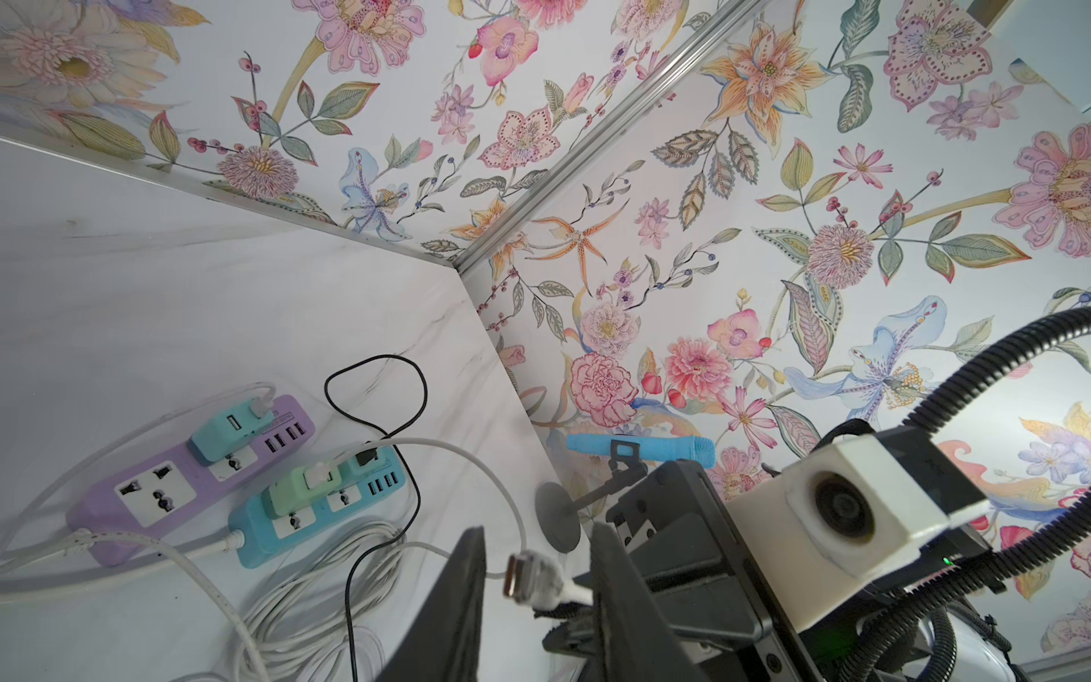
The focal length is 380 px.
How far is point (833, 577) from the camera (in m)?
0.14
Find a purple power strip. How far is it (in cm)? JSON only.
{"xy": [149, 498], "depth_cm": 26.8}
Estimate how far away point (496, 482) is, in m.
0.59
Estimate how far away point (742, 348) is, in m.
0.70
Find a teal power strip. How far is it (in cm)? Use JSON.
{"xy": [377, 465], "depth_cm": 37.4}
